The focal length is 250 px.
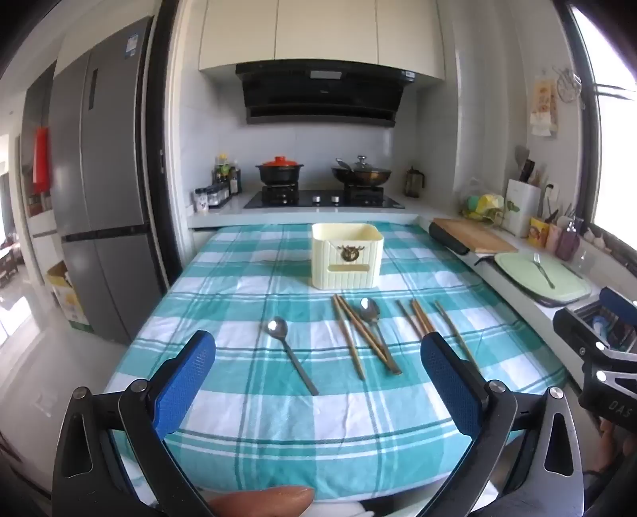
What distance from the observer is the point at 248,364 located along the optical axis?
0.367m

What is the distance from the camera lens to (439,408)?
27.8 centimetres

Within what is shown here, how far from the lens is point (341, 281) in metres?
0.568

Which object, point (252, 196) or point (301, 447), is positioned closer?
point (301, 447)

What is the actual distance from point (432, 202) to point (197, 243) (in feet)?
4.093

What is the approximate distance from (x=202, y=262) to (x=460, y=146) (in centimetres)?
122.1

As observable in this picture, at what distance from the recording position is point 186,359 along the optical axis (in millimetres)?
82

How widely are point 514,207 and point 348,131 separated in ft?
3.417

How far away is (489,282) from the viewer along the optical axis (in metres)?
0.560

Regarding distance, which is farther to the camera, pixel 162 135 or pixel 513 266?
pixel 162 135

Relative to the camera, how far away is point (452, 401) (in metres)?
0.074

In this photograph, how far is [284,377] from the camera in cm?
34.7

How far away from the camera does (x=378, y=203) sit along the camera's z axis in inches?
45.44

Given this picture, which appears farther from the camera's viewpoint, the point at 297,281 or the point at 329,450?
the point at 297,281

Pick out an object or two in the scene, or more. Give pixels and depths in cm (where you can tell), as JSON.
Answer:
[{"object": "teal checked tablecloth", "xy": [246, 286], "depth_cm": 58.4}, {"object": "fridge", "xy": [99, 190]}, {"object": "cream ribbed utensil holder", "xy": [347, 254], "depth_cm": 53.5}, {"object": "stove", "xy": [322, 198]}]

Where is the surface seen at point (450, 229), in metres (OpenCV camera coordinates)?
(0.484, -0.121, 0.788)

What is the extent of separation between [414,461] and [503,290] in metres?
0.497

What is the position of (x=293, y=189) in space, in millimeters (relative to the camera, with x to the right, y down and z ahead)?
(-118, -374, 1213)
